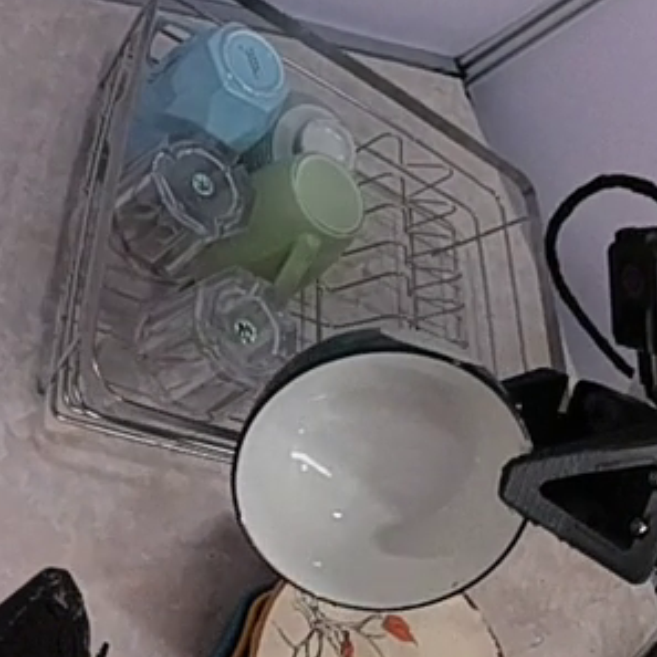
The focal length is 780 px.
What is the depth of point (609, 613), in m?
0.72
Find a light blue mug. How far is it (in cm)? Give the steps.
Pixel: (217, 87)
Edges: (204, 30), (208, 136)
Size in the image = sqrt((208 - 204)**2 + (136 - 30)**2) = 106 px
Physical size ~ 6.2 cm
Distance from the camera = focal length * physical size / size in the image = 780 * 6.2 / 106 = 45.6 cm
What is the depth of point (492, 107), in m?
1.04
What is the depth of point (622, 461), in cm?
27.7
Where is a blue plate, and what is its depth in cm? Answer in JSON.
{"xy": [233, 629], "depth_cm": 39.7}
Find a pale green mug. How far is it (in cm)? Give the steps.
Pixel: (306, 209)
Edges: (252, 205), (335, 260)
Size in the image = sqrt((335 - 252)**2 + (260 - 205)**2) = 100 px
Physical size ~ 6.0 cm
Distance from the camera = focal length * physical size / size in the image = 780 * 6.0 / 100 = 46.8 cm
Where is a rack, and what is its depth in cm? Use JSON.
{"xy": [439, 264], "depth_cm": 70.5}
